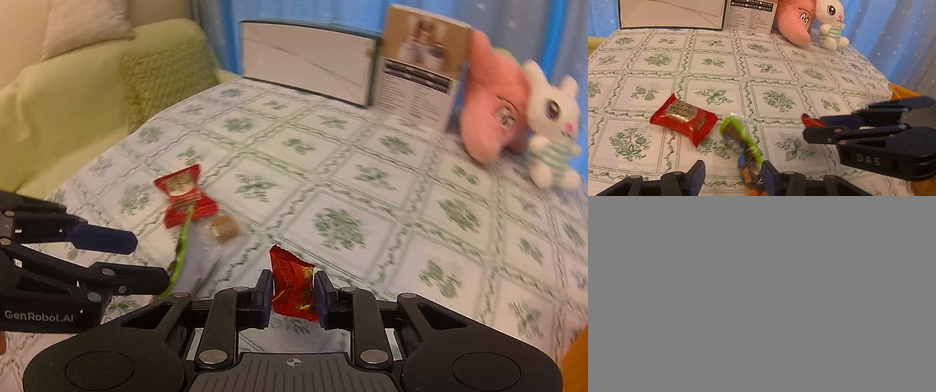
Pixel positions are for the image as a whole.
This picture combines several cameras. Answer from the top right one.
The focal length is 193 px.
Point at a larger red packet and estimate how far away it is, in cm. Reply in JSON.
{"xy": [685, 119], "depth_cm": 19.8}
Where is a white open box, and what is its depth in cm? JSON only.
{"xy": [672, 7], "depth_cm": 38.6}
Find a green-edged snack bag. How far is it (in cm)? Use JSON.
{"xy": [743, 146], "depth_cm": 18.2}
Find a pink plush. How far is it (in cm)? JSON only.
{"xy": [796, 18], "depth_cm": 44.1}
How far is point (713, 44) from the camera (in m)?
0.385
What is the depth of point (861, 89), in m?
0.371
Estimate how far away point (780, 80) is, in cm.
32.6
